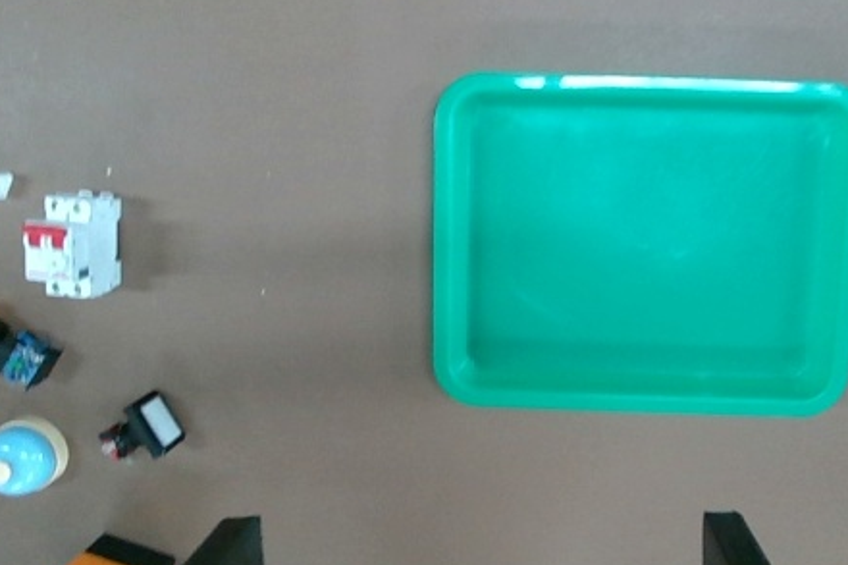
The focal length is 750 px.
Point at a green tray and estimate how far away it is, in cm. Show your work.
Pixel: (650, 234)
Edge pixels: (644, 409), (656, 78)
Size in pixels = √((656 − 644)² + (409 − 78)²) = 331 px
Actual size ≈ 26.2 cm
Distance from the camera = focal length × actual size / size in pixels = 750 × 26.2 / 331 = 59.4 cm
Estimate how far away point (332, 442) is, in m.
0.65
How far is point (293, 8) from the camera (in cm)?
58.3
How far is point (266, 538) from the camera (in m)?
0.66
